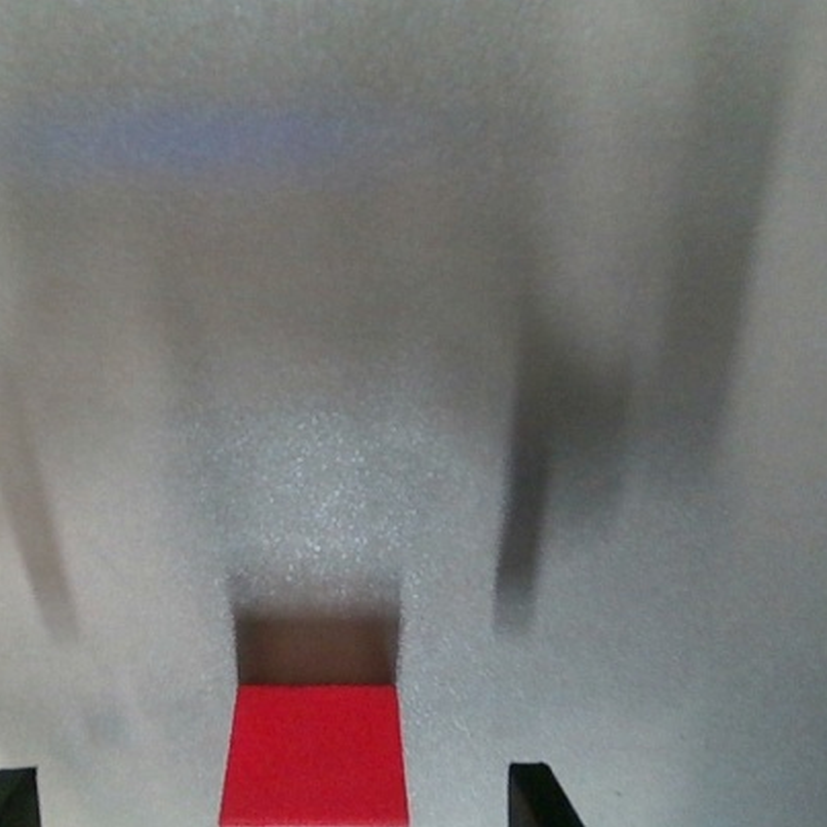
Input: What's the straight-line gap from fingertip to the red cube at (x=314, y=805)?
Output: The separation between the fingertips and the red cube at (x=314, y=805) measures 1.7 cm.
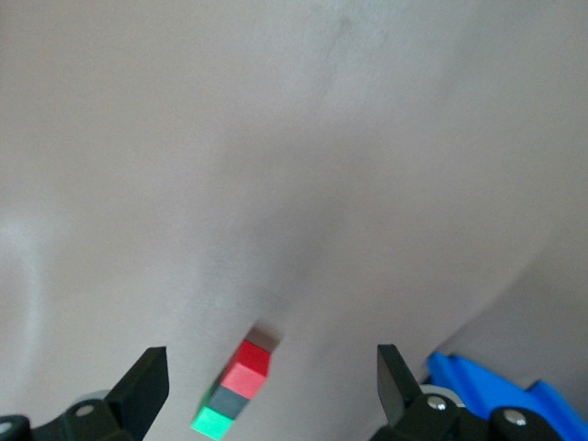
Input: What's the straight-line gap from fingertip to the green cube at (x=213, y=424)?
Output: The separation between the fingertips and the green cube at (x=213, y=424) measures 27.3 cm.
